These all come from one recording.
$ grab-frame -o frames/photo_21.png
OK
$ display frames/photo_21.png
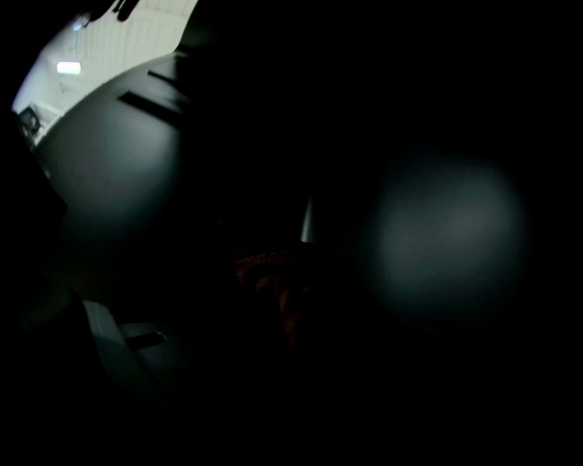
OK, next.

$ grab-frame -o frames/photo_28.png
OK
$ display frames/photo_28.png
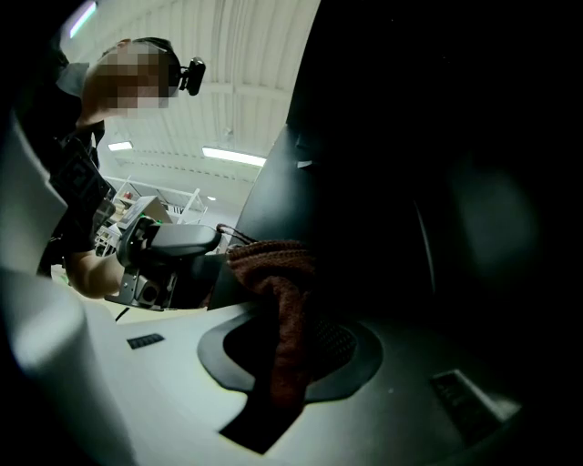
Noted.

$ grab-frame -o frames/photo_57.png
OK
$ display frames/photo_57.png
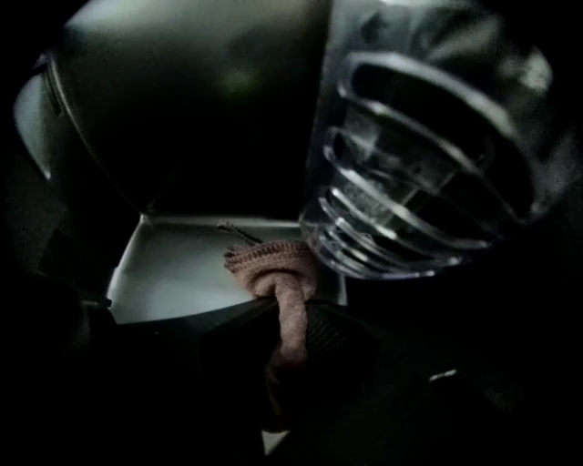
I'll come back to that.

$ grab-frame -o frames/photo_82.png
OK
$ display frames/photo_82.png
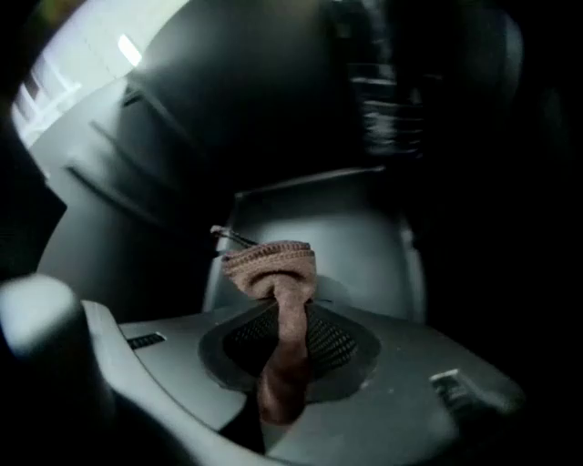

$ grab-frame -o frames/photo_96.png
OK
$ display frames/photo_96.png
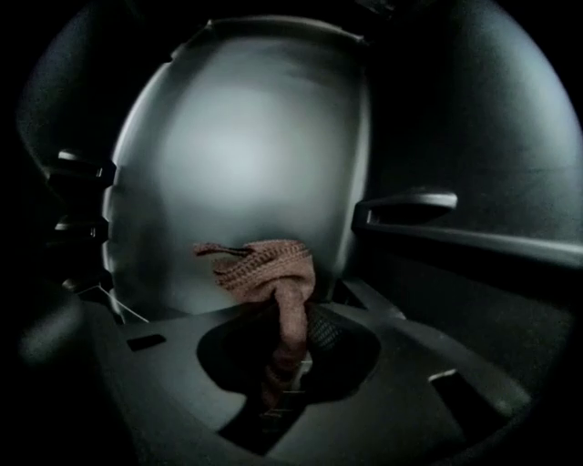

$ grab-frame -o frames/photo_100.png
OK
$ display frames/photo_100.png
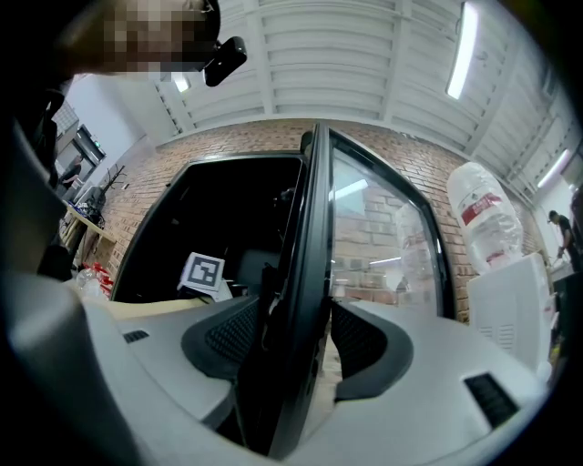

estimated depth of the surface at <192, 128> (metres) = 1.77
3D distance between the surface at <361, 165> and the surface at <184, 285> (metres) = 0.38
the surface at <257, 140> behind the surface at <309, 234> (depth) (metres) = 0.96
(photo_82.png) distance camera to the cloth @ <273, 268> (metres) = 0.10
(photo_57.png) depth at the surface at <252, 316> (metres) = 0.07
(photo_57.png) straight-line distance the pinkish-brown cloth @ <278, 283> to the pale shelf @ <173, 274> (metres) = 0.13
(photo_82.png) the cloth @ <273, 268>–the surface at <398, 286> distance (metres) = 0.13
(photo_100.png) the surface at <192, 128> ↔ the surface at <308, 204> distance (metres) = 3.00
